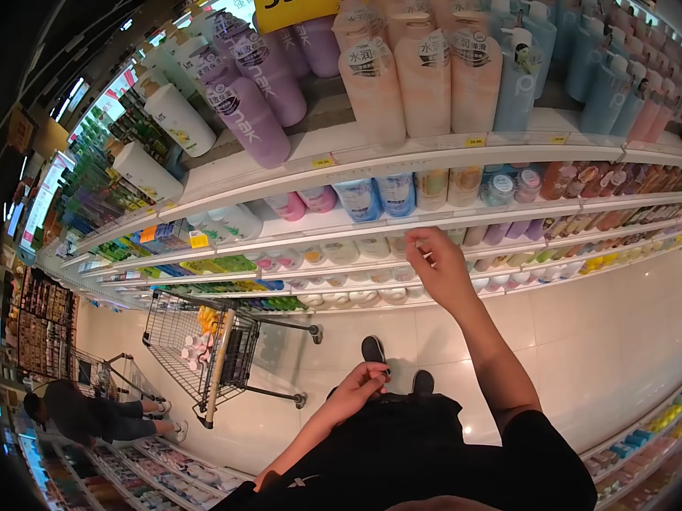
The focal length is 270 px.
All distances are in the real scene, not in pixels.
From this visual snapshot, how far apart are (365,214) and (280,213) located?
251 mm

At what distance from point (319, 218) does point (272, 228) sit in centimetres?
16.0

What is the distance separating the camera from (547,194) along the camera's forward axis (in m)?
0.579

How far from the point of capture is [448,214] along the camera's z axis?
654 mm

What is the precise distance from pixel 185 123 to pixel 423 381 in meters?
1.765

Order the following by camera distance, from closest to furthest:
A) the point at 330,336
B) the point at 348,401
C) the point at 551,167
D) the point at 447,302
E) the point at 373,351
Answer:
the point at 447,302 < the point at 348,401 < the point at 551,167 < the point at 373,351 < the point at 330,336

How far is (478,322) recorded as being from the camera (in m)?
0.380

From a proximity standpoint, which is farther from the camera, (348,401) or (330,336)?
(330,336)

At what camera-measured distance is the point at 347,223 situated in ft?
2.394

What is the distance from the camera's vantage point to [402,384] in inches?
61.34

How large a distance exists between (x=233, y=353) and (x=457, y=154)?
126.2cm

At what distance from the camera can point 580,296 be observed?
1.160m

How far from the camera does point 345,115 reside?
1.687 ft

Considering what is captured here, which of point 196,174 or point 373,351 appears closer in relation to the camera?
point 196,174

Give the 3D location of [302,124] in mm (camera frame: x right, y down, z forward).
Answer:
(-85, -280, 518)

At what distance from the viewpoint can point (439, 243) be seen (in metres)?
0.404

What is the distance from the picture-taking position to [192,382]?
1.054 meters

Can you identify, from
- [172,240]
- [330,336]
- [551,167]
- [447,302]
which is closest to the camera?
[447,302]

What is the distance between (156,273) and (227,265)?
634 mm

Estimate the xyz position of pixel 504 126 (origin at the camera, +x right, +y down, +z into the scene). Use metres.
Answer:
(0.307, -0.243, 0.389)

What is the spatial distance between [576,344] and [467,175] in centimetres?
175.3

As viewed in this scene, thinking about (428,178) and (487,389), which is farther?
(428,178)

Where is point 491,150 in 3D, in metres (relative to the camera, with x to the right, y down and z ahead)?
(0.265, -0.185, 0.388)
